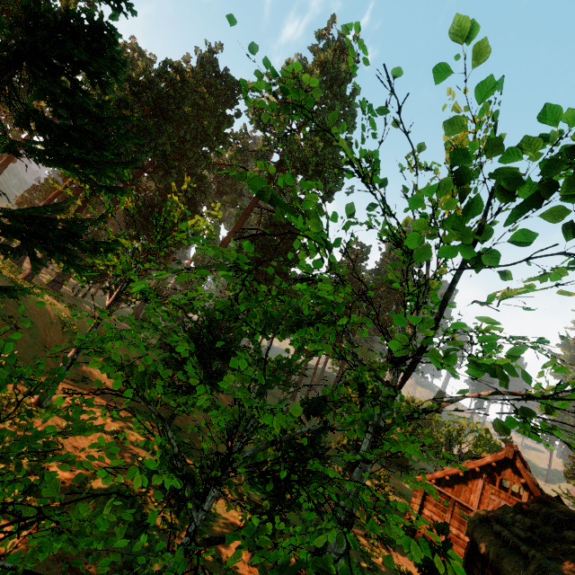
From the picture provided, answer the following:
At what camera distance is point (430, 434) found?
30.4 meters

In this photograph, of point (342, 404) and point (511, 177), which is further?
point (342, 404)

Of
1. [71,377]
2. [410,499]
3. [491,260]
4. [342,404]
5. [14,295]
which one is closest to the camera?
[491,260]

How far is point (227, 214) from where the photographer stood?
7375 centimetres

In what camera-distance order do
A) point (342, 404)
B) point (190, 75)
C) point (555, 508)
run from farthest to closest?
point (190, 75) → point (555, 508) → point (342, 404)

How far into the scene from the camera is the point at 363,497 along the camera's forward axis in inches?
140

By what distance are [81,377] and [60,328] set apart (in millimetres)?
4224

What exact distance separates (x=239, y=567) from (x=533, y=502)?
1342cm

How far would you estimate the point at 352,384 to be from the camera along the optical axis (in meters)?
5.14

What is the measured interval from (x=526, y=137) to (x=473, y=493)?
22.4m

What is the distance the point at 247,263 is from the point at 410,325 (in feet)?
18.3

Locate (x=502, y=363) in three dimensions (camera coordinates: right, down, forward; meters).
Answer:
(3.28, 1.16, 4.39)

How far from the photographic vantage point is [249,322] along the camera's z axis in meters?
5.14

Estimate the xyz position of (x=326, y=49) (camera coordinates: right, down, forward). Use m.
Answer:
(5.56, -33.84, 40.94)

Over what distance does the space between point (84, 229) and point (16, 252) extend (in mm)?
1439

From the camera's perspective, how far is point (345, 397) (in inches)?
195

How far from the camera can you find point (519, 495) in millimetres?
24250

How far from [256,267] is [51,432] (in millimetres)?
2720

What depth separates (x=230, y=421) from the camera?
25375 mm

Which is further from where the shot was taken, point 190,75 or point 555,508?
point 190,75

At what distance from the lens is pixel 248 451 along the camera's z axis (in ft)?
15.7

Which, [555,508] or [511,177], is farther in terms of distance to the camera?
[555,508]

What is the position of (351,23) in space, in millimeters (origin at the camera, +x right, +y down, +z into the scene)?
(1044, -4285, 4672)
